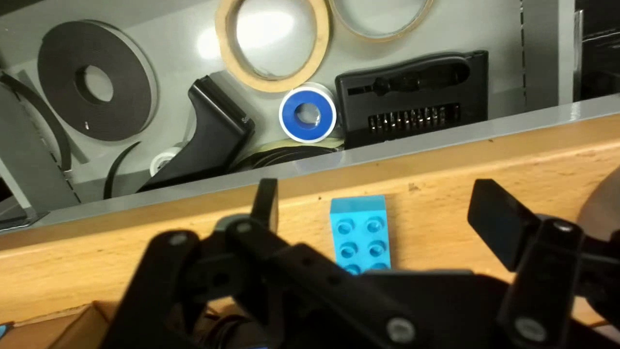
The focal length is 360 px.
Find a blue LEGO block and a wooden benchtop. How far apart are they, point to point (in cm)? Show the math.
Blue LEGO block: at (361, 235), depth ≈ 21.8 cm
Wooden benchtop: at (436, 213), depth ≈ 22.9 cm
Offset across the image ≈ 5.1 cm
Depth offset = 22.9 − 21.8 = 1.1 cm
Total distance = √(offset across the image² + depth offset²) = √(5.1² + 1.1²) = 5.2 cm
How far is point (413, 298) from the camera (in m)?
0.09
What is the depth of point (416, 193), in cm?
22.4
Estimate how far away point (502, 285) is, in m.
0.09
